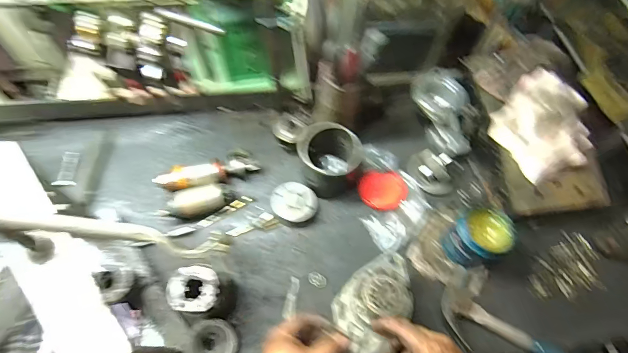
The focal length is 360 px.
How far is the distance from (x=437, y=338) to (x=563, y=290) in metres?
0.40

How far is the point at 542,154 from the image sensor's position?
0.64 meters

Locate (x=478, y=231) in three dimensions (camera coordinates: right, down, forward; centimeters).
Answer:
(29.6, 9.9, 63.7)

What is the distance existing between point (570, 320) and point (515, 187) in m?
0.26

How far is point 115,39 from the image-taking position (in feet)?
1.81

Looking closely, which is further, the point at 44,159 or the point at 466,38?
the point at 466,38

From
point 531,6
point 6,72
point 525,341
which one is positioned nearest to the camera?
point 525,341

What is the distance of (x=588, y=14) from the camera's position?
1.65 metres

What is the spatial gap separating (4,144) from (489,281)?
77.1 centimetres

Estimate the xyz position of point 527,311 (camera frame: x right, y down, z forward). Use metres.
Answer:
(0.393, 0.247, 0.646)

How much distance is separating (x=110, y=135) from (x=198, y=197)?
0.963ft

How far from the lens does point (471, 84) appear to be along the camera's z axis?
760 millimetres

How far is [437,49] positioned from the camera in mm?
833

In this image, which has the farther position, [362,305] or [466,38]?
[466,38]

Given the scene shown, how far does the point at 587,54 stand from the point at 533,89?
111.6cm

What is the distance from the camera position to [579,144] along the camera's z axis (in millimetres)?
645

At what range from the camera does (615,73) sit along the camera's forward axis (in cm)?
133.3

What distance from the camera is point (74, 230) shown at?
327 millimetres

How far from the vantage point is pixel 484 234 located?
0.63m

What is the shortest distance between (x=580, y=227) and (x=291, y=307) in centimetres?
58.2

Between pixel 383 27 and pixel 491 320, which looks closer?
pixel 491 320

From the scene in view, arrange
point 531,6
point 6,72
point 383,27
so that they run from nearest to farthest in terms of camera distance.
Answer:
point 383,27 < point 6,72 < point 531,6

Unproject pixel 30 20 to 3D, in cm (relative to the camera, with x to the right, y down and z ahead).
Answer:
(-64.4, -35.5, 86.1)
